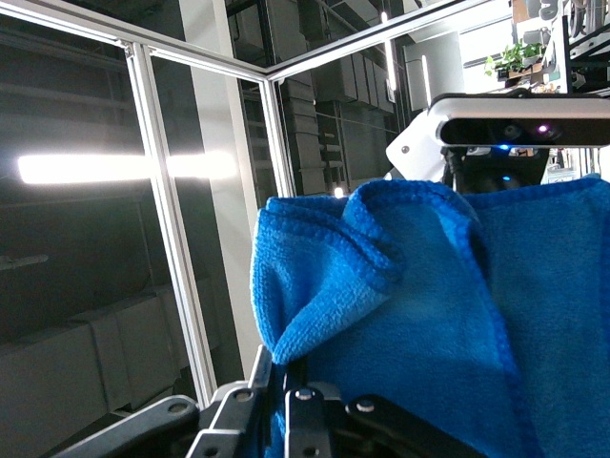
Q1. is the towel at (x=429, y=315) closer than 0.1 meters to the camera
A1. nope

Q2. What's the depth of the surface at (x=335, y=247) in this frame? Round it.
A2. 0.14 meters

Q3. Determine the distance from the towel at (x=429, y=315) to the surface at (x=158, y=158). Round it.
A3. 0.83 meters

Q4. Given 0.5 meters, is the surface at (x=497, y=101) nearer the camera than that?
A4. yep

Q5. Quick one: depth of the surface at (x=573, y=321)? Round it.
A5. 0.15 meters

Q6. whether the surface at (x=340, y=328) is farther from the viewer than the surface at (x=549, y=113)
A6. nope

